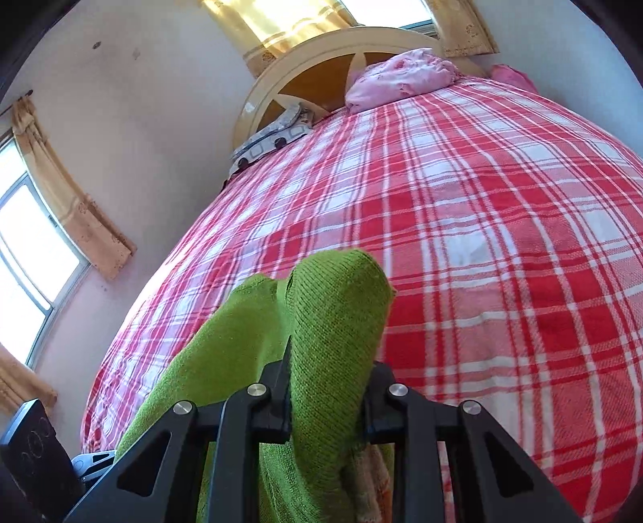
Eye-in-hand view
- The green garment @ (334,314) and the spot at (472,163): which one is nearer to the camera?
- the green garment @ (334,314)
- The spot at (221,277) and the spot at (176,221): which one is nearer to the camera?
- the spot at (221,277)
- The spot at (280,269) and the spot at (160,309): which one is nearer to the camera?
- the spot at (280,269)
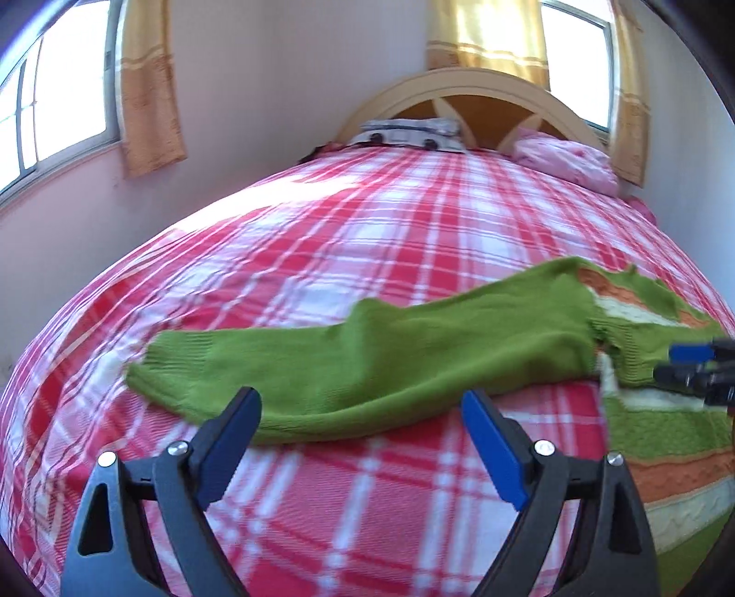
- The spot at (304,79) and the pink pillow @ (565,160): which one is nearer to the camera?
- the pink pillow @ (565,160)
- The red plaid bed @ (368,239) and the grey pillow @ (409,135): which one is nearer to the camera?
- the red plaid bed
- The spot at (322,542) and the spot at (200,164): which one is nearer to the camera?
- the spot at (322,542)
